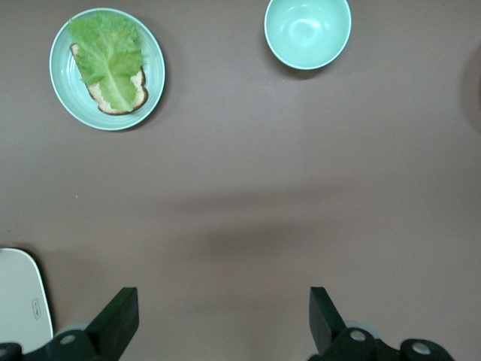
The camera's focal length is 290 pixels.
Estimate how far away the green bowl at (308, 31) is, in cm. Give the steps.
Physical size ≈ 13.1 cm
Opposite edges: (265, 34), (349, 34)
Size in the image = 349 - 265 = 84 px
Depth = focal length * physical size / size in the image = 290 * 13.1 / 84 = 45.2 cm
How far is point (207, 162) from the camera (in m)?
0.54
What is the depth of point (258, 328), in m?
0.60
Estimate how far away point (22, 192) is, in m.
0.56
